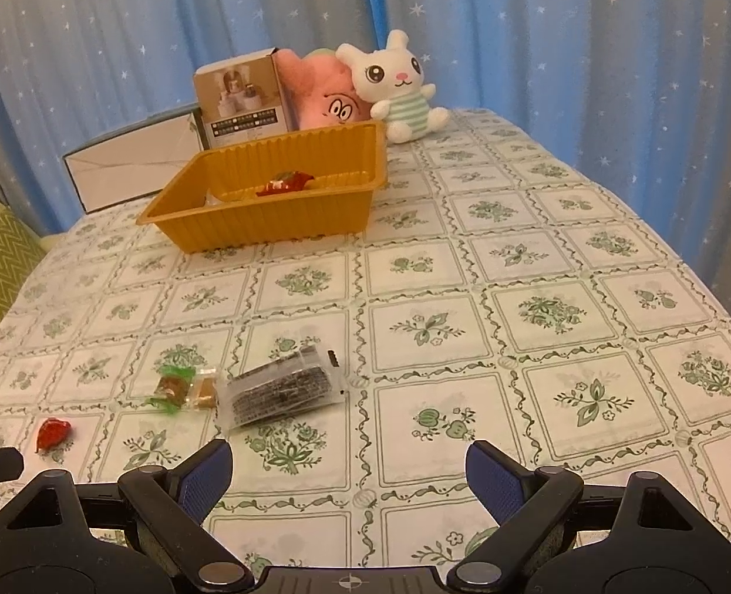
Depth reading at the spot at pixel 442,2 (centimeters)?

The camera is 70.3 centimetres from the spot at pixel 442,2.

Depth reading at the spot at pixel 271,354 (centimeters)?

The camera is 33.5 centimetres from the spot at pixel 271,354.

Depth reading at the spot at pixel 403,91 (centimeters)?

The camera is 63.4 centimetres from the spot at pixel 403,91.

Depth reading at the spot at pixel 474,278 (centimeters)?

The camera is 37.7 centimetres from the spot at pixel 474,278.

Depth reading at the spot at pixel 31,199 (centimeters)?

The camera is 121.4 centimetres from the spot at pixel 31,199.

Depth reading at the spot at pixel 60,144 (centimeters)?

The camera is 109.6 centimetres from the spot at pixel 60,144.

